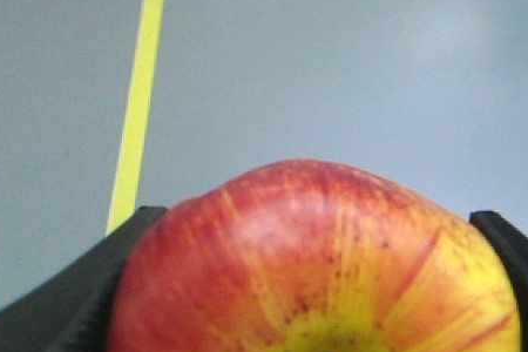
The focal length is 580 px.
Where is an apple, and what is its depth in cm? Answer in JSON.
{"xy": [311, 283], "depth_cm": 9.1}
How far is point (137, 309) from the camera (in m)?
0.093
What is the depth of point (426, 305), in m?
0.092
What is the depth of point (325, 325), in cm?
9.1
